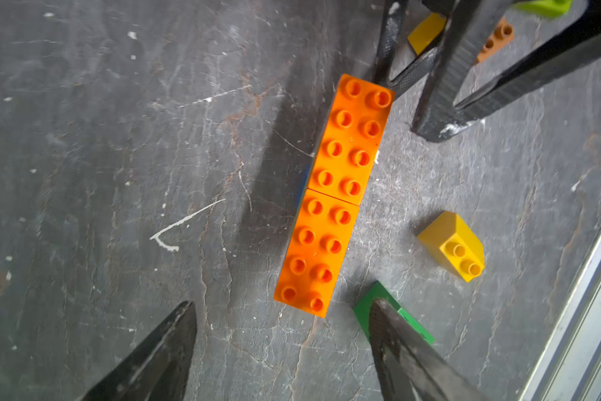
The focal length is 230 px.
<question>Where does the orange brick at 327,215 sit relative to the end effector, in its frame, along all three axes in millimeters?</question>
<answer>To get to the orange brick at 327,215: 26 mm to the right, 16 mm up and 45 mm forward.</answer>
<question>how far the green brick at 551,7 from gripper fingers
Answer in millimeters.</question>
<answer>The fingertips are 293 mm from the green brick at 551,7.</answer>
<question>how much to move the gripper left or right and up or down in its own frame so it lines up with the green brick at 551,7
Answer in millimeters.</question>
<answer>To line the gripper up with the green brick at 551,7 in its own frame, it should move 214 mm to the right and 123 mm up.</answer>
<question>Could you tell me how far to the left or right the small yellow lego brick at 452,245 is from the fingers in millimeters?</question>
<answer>Approximately 118 mm to the right.</answer>
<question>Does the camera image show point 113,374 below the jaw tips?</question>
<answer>Yes.</answer>
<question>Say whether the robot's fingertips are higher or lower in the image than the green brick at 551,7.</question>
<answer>In the image, the robot's fingertips appear lower than the green brick at 551,7.</answer>
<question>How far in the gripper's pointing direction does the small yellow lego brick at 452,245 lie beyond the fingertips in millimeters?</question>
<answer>Approx. 61 mm.</answer>
